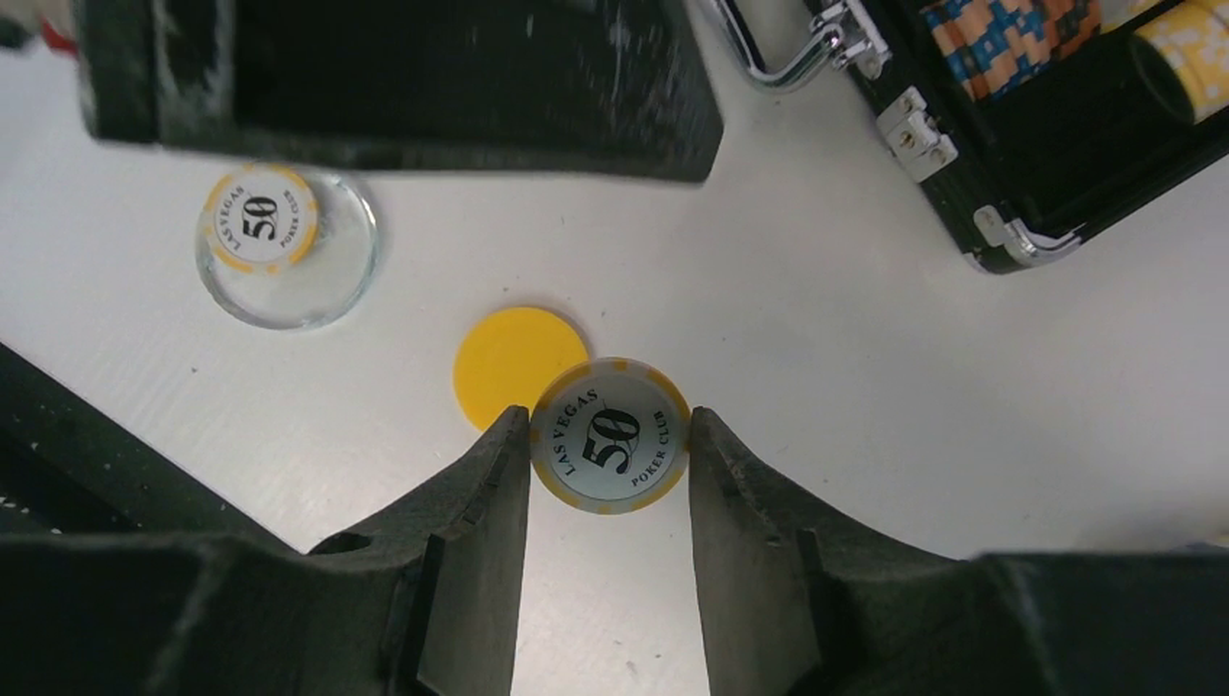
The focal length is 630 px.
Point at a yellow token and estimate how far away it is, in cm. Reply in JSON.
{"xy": [522, 347], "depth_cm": 23.0}
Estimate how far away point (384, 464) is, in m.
0.229
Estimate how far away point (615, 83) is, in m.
0.091
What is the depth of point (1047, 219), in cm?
21.6
